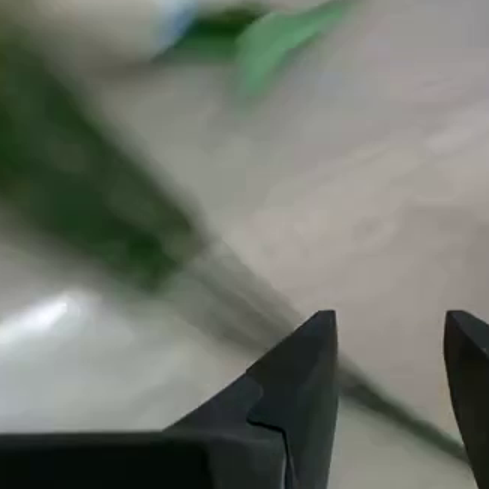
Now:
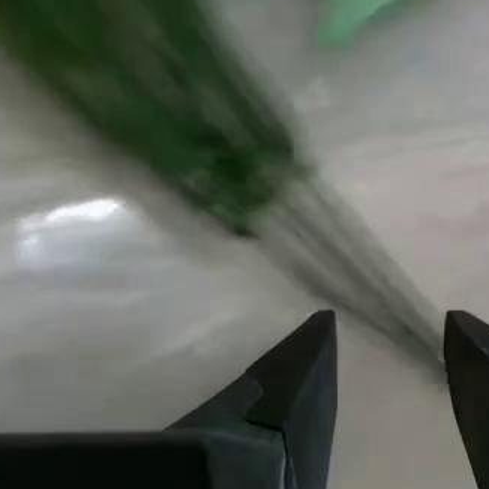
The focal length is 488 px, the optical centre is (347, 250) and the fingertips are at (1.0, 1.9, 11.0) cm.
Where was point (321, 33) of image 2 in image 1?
[237, 93]
